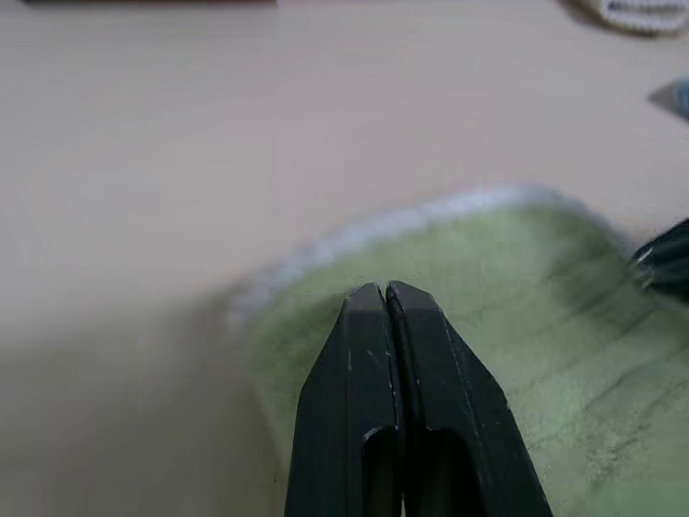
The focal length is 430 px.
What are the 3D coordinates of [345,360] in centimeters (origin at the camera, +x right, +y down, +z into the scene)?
(0.0, 1.6, 6.7)

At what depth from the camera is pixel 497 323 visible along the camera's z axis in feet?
0.386

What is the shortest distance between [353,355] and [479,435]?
2.1 centimetres

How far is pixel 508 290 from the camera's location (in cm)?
12.6

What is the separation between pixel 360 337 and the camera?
0.071 metres

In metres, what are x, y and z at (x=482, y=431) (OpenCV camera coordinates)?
(0.019, 0.023, 0.058)

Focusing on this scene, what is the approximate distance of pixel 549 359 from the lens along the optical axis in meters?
0.114

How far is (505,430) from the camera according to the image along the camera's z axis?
5.9cm

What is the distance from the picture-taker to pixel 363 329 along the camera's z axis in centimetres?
7.3

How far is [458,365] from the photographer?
6.6 centimetres

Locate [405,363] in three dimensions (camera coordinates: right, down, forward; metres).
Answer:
(0.009, 0.016, 0.067)

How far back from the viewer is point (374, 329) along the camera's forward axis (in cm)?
7.3

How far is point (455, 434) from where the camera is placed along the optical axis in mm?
57
